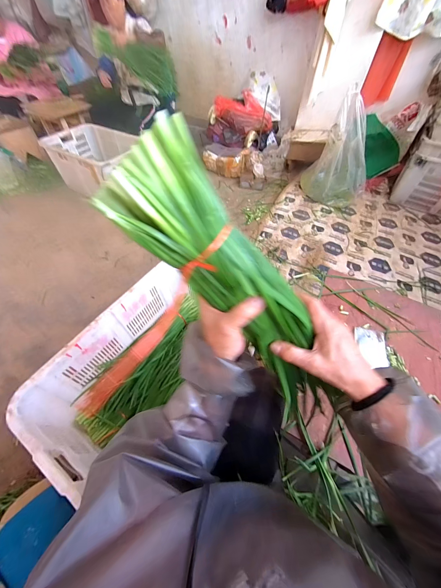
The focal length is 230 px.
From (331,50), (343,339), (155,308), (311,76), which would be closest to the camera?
(343,339)

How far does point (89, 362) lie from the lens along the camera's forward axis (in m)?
0.758

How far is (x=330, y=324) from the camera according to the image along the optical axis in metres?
0.301

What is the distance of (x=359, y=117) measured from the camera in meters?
1.593

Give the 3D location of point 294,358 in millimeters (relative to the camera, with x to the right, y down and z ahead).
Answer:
(98, 86, 301)

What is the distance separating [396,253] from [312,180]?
82.3 centimetres

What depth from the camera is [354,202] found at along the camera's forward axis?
1895 mm

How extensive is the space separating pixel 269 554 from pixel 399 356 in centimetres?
64.9

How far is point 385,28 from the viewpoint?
1.604 metres

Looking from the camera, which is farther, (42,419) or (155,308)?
(155,308)

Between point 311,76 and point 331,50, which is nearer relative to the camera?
point 331,50

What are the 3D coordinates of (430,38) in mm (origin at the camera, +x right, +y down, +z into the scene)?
(1458, -1773, 1571)

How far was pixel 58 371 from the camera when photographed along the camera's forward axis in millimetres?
665

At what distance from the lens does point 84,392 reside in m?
0.781

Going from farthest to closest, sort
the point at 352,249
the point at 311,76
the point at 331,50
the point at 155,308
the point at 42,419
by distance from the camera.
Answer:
1. the point at 311,76
2. the point at 331,50
3. the point at 352,249
4. the point at 155,308
5. the point at 42,419

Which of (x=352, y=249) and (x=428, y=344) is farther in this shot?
(x=352, y=249)

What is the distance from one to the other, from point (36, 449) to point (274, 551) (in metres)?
0.558

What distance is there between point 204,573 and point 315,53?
2.720 m

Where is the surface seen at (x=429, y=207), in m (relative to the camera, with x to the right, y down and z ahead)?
(1.684, -0.699, 1.822)

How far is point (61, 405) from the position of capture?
2.292 ft

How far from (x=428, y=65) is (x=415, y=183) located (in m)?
0.828

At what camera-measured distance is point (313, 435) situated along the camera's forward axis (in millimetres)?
543

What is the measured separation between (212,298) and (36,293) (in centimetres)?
138.6
